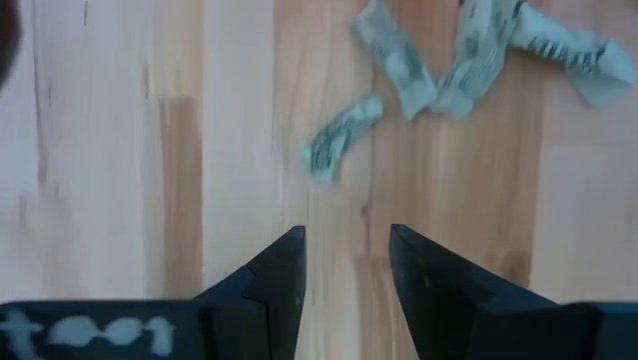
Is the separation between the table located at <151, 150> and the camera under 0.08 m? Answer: no
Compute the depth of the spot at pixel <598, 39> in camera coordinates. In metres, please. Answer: 0.129
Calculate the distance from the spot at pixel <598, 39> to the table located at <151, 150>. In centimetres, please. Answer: 23.1
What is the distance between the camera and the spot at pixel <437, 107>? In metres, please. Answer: 0.148
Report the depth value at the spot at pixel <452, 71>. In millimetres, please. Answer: 145
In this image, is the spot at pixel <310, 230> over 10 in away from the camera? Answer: no
